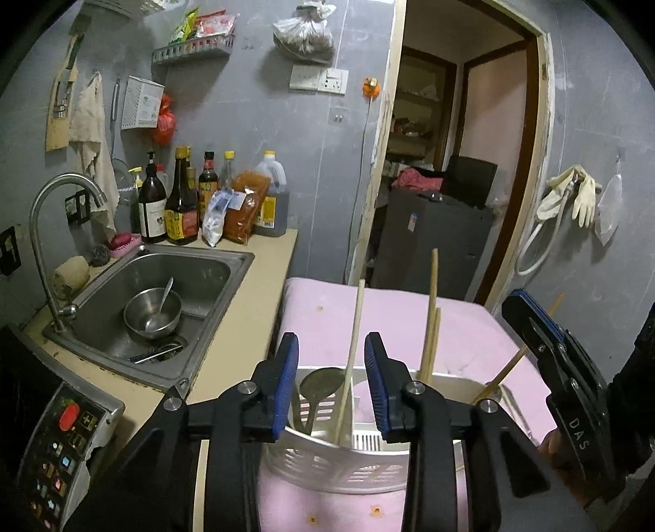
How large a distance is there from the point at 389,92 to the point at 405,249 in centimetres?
89.8

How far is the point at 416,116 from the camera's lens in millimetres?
1716

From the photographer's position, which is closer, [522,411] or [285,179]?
[522,411]

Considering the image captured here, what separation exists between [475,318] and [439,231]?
83.9cm

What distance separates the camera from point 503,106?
3.246ft

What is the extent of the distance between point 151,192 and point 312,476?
0.721 m

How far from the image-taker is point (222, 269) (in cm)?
56.6

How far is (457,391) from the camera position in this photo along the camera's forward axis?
0.609ft

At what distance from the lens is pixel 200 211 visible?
2.262ft

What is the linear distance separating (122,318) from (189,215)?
0.325 m

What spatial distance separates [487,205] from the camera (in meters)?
1.219

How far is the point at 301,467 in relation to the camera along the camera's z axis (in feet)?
0.522

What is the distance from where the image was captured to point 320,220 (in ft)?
2.666

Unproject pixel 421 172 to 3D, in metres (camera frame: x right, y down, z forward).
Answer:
(0.724, -0.818, 1.764)

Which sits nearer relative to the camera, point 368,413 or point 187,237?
point 368,413

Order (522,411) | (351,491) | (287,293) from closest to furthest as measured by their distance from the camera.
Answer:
(351,491)
(522,411)
(287,293)

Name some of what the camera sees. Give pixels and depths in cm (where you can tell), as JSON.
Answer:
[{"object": "ladle", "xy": [321, 385], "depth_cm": 17.6}, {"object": "beige counter", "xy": [254, 327], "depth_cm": 38.2}, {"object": "white slotted utensil holder", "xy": [328, 463], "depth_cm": 14.0}, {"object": "pale chopstick", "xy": [355, 330]}, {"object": "metal bowl", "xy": [152, 313], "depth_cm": 53.4}, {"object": "pink cloth", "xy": [460, 335], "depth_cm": 42.9}]

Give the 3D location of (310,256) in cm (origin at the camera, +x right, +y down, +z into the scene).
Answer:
(-6.3, -6.8, 87.0)
